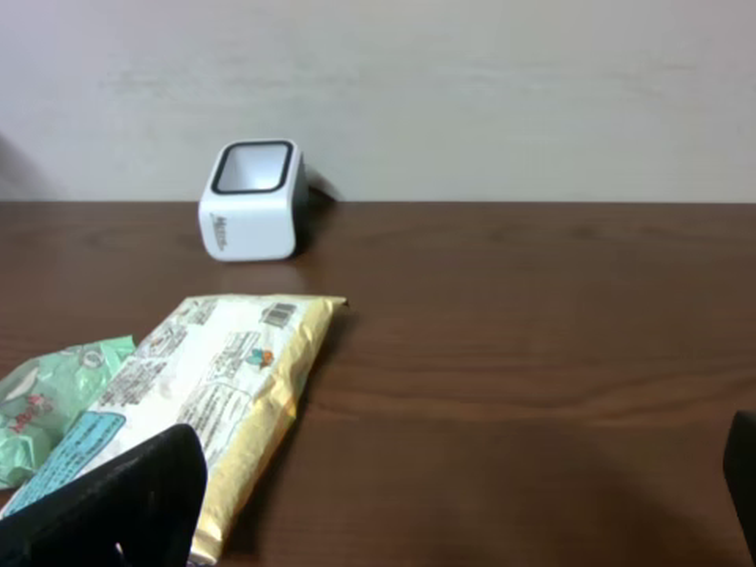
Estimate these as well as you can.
### gap between jaw tips and the green packet?
Options: 500 mm | 301 mm
301 mm

